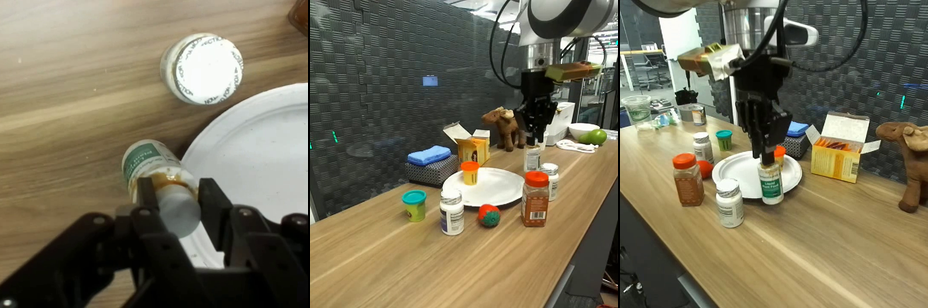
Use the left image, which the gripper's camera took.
Q: How far away from the viewer does the round white plate @ (306, 162) sit? Reply in plain English.
A: About 30.0 centimetres from the camera.
Q: Is the camera more than 10 centimetres away from the surface at (121, 156)? Yes or no?
A: Yes.
Q: Do you think the surface at (64, 26) or the surface at (145, 161) is closer to the camera? Reply in plain English.
A: The surface at (145, 161), it seems.
